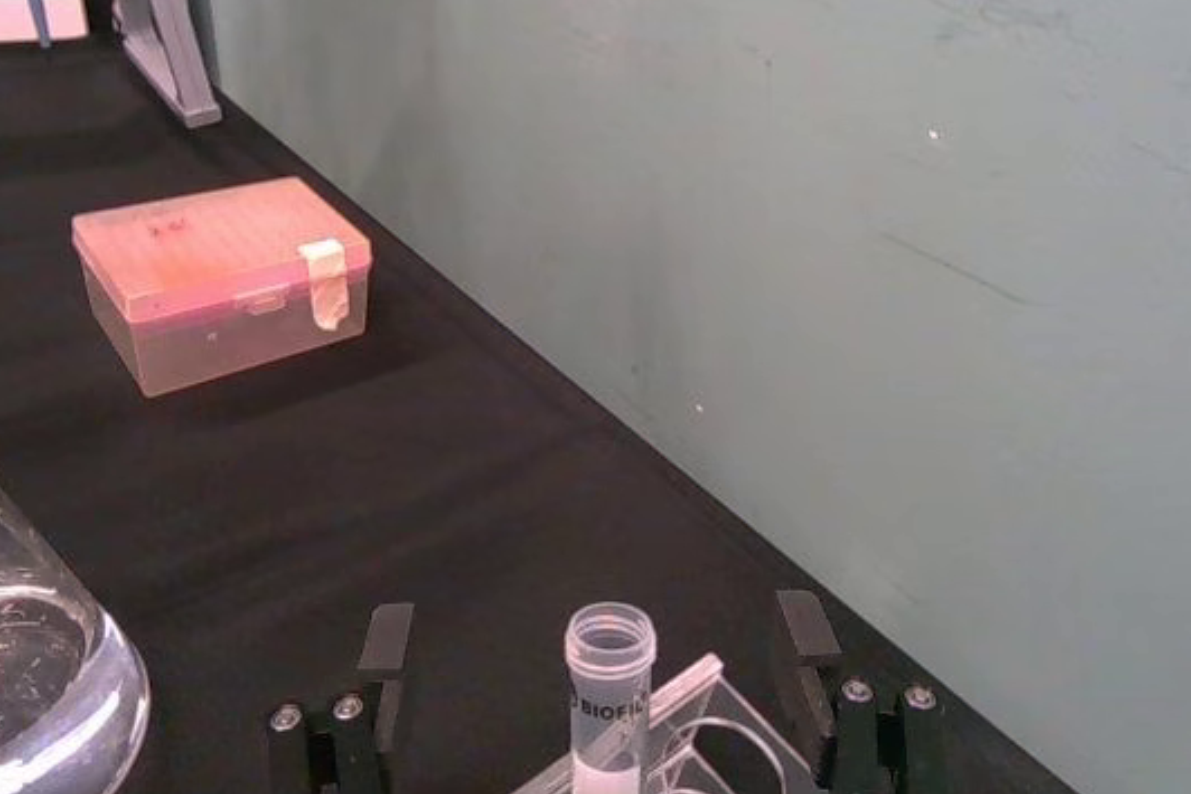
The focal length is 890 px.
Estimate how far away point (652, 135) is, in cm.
82.4
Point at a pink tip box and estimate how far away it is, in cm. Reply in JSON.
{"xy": [227, 285], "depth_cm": 38.4}
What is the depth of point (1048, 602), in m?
0.66
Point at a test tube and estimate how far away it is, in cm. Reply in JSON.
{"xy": [610, 678], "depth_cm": 17.2}
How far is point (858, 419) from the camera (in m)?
0.74
